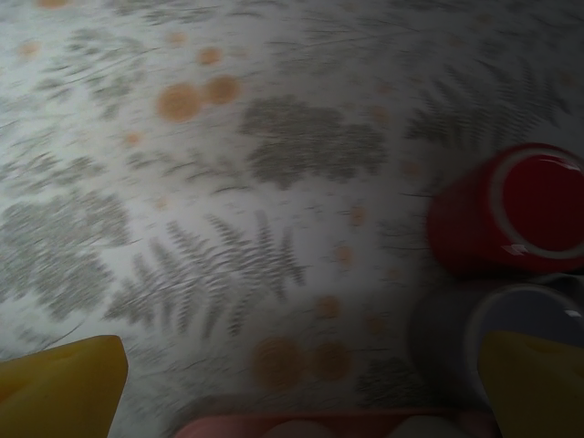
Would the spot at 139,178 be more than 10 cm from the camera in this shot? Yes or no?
yes

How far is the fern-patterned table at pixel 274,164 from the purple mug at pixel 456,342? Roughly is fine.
19 cm

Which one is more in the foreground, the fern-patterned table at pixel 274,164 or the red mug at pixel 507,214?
the red mug

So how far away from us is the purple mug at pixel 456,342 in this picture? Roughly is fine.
20 cm

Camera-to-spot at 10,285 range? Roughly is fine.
28 cm

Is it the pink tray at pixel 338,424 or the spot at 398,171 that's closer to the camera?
the pink tray at pixel 338,424

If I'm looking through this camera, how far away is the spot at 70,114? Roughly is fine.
32 cm

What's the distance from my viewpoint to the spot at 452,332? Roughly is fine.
21 cm

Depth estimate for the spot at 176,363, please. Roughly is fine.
27 cm

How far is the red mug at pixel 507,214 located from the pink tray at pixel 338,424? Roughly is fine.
18 cm

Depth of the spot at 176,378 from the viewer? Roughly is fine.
26 cm

